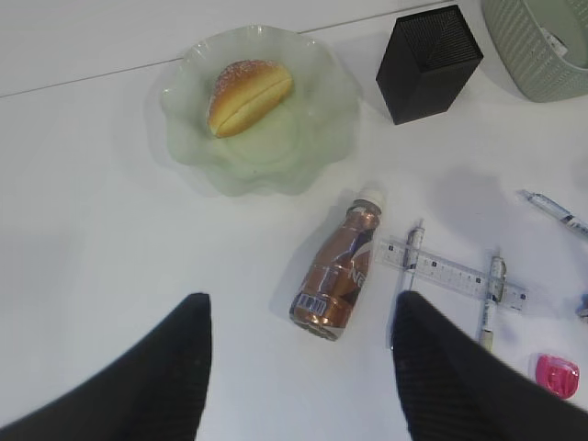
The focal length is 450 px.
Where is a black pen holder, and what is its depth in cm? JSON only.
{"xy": [429, 62], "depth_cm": 47.1}
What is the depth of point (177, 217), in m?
0.517
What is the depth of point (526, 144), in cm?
56.6
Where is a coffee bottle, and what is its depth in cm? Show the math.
Position in the image: (335, 270)
Edge pixels: (319, 250), (366, 274)
Apparent span = √((366 - 319)² + (274 - 250)²) = 53 px
True span ≈ 5.4 cm
Distance from the camera = focal length × true span / apparent span = 450 × 5.4 / 53 = 45.8 cm
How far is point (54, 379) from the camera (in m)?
0.457
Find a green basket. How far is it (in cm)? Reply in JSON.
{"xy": [542, 47], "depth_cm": 51.2}
